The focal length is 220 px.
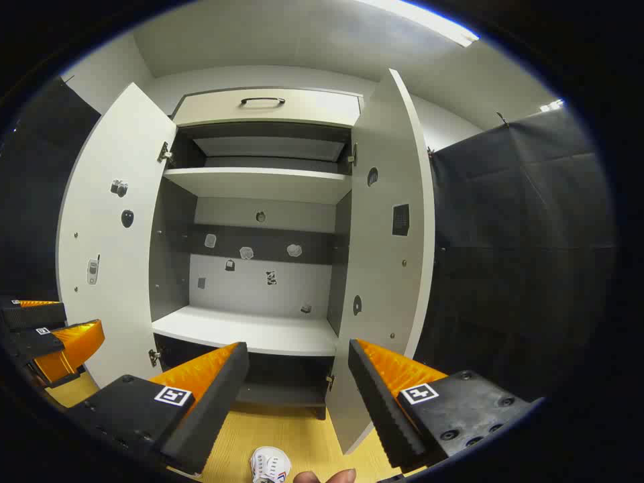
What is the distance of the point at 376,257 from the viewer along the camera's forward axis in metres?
0.284

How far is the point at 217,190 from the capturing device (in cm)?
56.0

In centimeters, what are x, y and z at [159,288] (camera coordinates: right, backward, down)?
(-43.6, -44.8, 14.3)

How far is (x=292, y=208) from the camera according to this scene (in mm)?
676

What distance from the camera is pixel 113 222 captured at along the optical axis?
25.7cm

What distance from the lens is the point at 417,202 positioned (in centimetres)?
19.0

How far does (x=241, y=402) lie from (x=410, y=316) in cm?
51.4

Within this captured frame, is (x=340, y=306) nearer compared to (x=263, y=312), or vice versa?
(x=340, y=306)

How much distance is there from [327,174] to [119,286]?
0.518 meters

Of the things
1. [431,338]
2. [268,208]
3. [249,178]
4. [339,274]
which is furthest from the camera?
[431,338]

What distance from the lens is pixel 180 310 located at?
21.48 inches

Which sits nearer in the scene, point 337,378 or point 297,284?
point 337,378

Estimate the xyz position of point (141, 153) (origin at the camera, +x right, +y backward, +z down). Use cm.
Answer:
(-37.3, -29.8, -21.9)

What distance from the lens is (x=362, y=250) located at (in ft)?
1.151

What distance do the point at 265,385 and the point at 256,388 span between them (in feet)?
0.096

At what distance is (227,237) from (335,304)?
41.3cm

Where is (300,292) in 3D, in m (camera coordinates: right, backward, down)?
(-0.064, -0.656, 0.183)

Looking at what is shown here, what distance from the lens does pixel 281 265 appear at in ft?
2.161

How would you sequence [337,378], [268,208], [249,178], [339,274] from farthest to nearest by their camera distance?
[268,208]
[339,274]
[249,178]
[337,378]

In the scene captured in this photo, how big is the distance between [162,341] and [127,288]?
23.2cm

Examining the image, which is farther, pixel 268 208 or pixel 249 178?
pixel 268 208

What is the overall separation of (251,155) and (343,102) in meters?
0.368

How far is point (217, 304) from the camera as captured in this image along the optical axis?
619 millimetres
